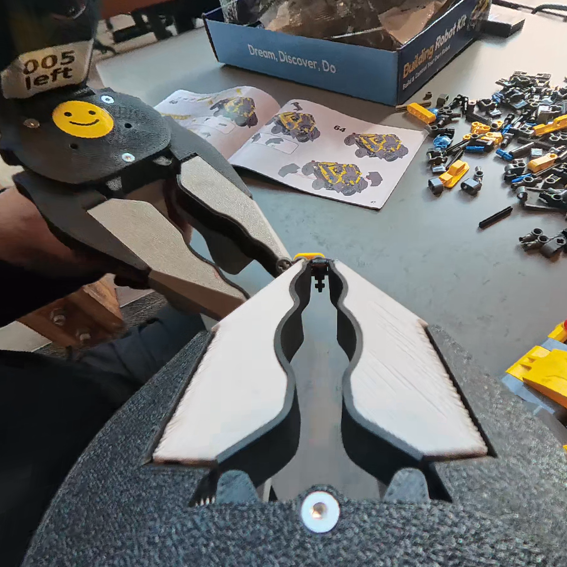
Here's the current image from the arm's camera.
1. Guess how far the spot at x=451, y=427 is from the lens. Report lengths in mm. Just the number.
64
2. In terms of depth, which comes first from the camera: the spot at x=63, y=444 or the spot at x=247, y=125?
spot at x=63, y=444
3. Determine the distance from the spot at x=196, y=330 to the spot at x=524, y=143. Report lengths in mm. Just the number.
369
4. Please determine how far apart the spot at x=10, y=396 and the spot at x=63, y=444 are. Report lengths in mm. Just the number.
46
5. Which one's nearer, the spot at x=10, y=396 or the spot at x=524, y=143?
spot at x=10, y=396
6. What's the depth of the spot at x=196, y=330 in this frame? Report lengths in mm. Just the number.
364
